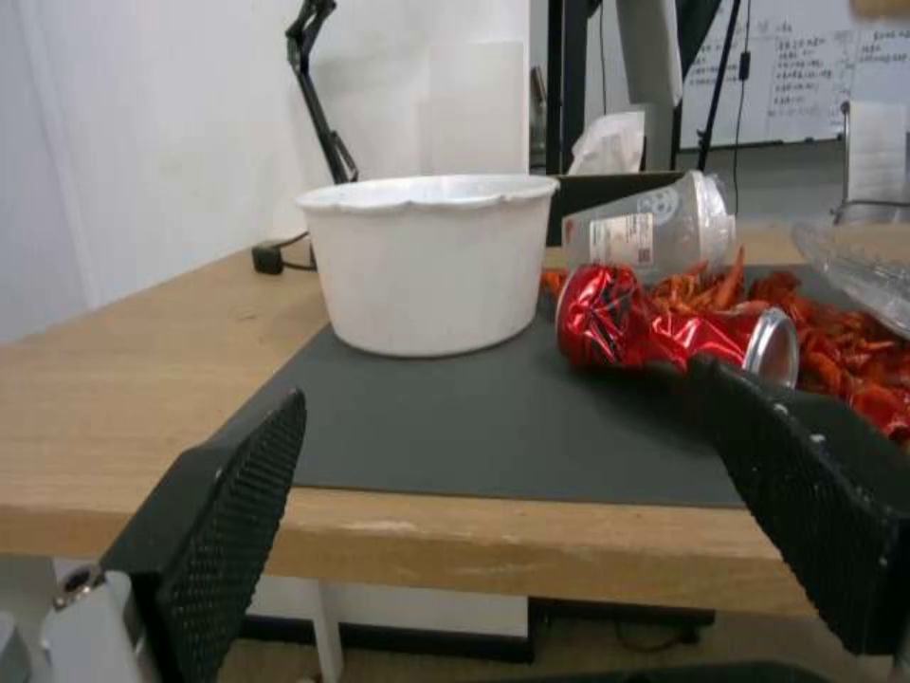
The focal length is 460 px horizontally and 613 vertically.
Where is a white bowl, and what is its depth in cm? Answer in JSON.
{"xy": [431, 259], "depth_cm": 31.8}
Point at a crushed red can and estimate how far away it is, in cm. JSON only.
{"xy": [611, 323], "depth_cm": 28.6}
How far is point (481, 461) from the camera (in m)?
0.233
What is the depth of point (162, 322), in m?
0.474
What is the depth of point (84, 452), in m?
0.267
